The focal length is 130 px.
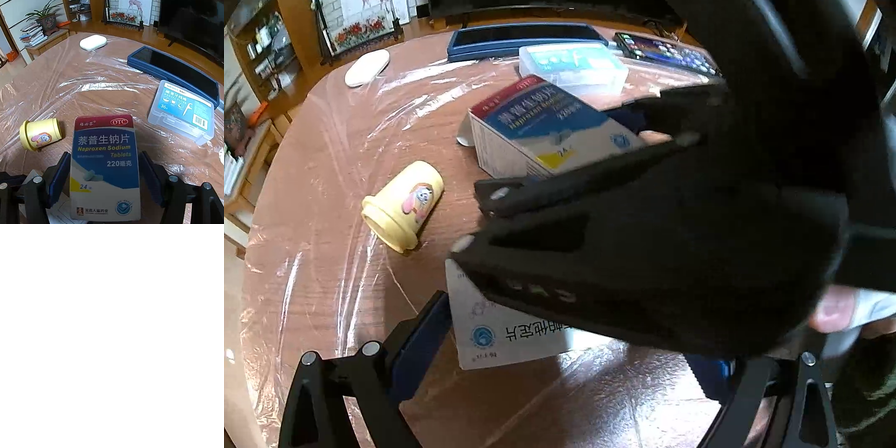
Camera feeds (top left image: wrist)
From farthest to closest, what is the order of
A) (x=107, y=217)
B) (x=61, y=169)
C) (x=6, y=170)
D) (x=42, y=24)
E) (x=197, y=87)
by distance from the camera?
(x=42, y=24), (x=197, y=87), (x=6, y=170), (x=61, y=169), (x=107, y=217)

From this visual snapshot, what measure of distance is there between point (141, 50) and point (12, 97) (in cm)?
25.2

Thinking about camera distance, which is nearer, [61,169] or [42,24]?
[61,169]

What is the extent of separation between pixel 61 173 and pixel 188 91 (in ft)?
0.525

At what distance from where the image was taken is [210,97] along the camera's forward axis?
0.138 meters

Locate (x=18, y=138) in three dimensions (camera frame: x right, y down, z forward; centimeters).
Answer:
(-12.7, 3.3, 13.6)

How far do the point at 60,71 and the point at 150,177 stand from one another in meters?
0.211

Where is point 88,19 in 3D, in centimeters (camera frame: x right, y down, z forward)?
(-29.3, -127.6, 136.6)

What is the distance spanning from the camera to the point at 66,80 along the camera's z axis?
0.621 ft

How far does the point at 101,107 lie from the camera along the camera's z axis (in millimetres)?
156

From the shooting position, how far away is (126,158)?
0.263 ft

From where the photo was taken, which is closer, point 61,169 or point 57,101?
point 61,169

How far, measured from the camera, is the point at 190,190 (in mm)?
60

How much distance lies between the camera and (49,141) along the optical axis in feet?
0.392

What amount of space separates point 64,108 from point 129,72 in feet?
0.361

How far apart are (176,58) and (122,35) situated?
95.1 centimetres

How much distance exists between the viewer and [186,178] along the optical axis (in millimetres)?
103

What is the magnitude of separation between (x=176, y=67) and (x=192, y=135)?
113mm

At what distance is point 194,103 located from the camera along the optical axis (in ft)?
0.413

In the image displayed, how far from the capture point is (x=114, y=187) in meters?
0.069

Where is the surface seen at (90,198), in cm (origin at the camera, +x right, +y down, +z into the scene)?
(-1.3, 5.4, 6.5)

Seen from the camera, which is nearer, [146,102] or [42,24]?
[146,102]

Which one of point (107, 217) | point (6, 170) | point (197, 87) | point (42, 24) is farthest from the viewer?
point (42, 24)
